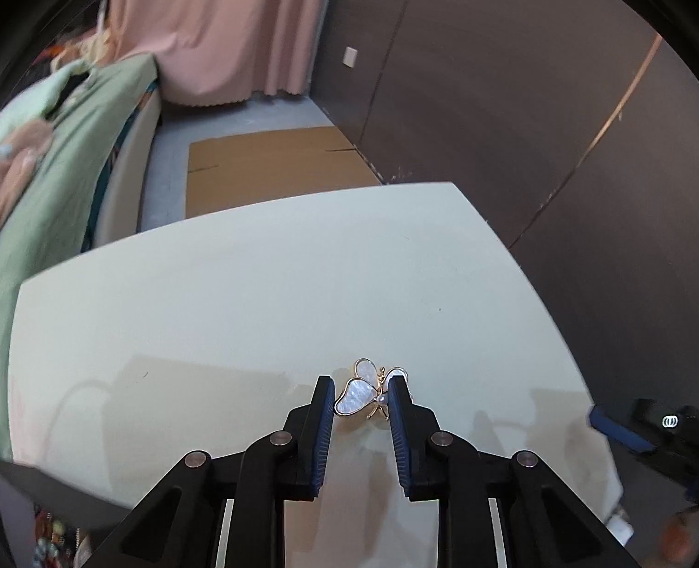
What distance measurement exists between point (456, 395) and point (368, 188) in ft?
0.58

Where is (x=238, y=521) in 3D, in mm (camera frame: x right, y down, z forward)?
(-25, 50, 42)

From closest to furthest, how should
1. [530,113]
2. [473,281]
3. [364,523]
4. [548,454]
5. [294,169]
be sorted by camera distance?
[364,523], [548,454], [473,281], [530,113], [294,169]

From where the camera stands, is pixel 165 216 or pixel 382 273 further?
pixel 165 216

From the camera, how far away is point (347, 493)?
11.0 centimetres

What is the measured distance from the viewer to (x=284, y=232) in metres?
0.19

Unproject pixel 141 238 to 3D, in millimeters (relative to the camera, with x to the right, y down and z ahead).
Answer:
(-153, -37, 167)

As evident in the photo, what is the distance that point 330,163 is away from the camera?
1.00m

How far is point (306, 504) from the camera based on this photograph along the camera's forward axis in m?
0.10

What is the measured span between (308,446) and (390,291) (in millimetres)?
123

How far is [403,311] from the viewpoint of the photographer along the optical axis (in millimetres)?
175

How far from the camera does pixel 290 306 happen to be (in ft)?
0.53

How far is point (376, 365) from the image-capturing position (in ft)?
0.49

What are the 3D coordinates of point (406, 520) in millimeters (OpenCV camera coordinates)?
(28, 119, 105)

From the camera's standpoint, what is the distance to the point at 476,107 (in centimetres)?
53.9

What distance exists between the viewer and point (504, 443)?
13.5 centimetres

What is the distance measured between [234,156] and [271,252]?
979mm

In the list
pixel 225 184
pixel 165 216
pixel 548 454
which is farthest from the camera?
pixel 225 184

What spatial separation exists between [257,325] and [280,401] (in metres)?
0.04

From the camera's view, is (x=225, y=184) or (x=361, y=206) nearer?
(x=361, y=206)

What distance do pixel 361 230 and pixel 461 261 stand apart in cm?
8.1

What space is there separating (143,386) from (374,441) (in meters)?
0.13

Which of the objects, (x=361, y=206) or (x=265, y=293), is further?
(x=361, y=206)
